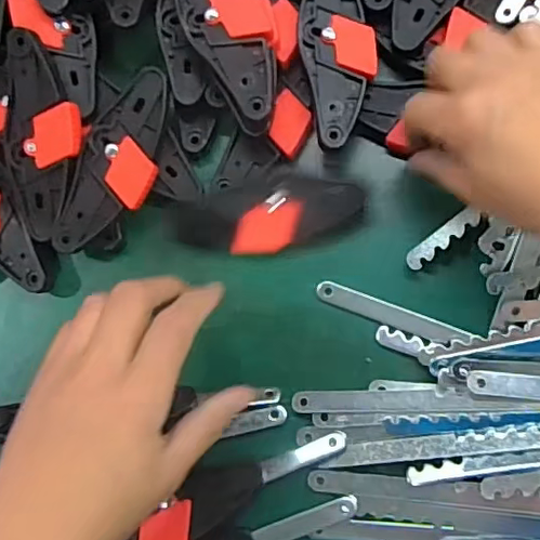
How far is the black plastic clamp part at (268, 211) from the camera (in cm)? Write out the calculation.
Edges: (173, 234), (367, 191)
Physical span ≈ 12.4 cm
Span in pixels = √((367 - 173)² + (234 - 191)²) = 199 px
Focal length ≈ 610 px
Distance from the camera = focal length · physical span / span in pixels = 610 · 12.4 / 199 = 38.0 cm
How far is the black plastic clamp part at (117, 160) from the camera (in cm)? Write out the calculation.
Edges: (147, 68), (82, 249)
Physical span ≈ 12.5 cm
Span in pixels = √((147 - 82)² + (249 - 68)²) = 192 px
Distance from the camera = focal length · physical span / span in pixels = 610 · 12.5 / 192 = 39.7 cm
